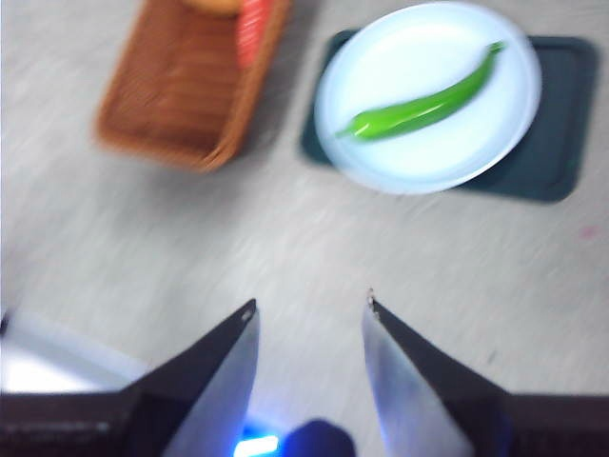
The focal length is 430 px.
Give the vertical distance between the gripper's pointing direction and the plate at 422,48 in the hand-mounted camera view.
up by 8.4 cm
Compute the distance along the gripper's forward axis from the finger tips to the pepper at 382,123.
31.0 cm
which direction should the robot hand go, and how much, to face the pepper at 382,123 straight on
right by 6.6 cm, up by 1.7 cm
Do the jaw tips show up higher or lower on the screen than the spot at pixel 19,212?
lower
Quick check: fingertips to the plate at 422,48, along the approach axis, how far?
37.6 cm
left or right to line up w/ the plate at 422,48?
right
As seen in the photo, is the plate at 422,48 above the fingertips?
yes
